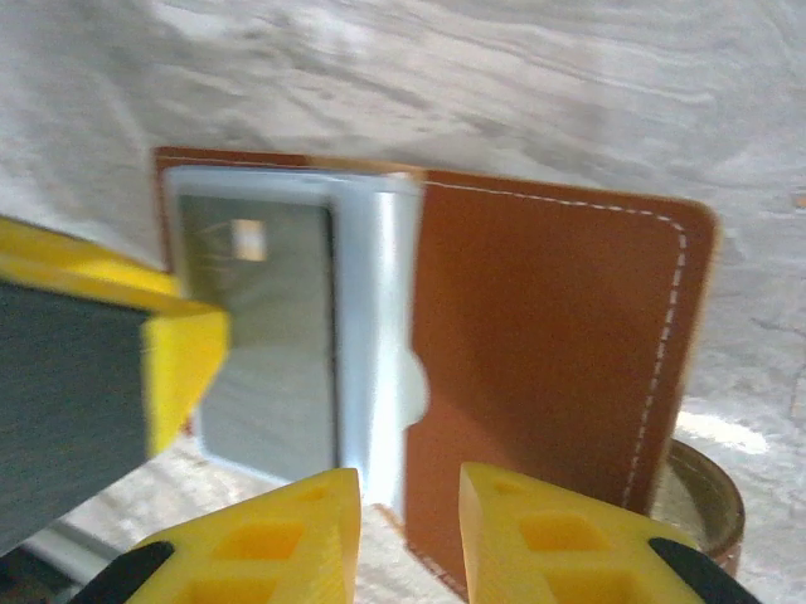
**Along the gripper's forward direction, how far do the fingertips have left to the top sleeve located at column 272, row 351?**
Roughly 51 mm.

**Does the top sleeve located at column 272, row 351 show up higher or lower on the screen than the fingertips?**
Higher.

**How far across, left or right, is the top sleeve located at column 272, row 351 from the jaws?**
Left 38 mm.

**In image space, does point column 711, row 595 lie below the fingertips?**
Yes.

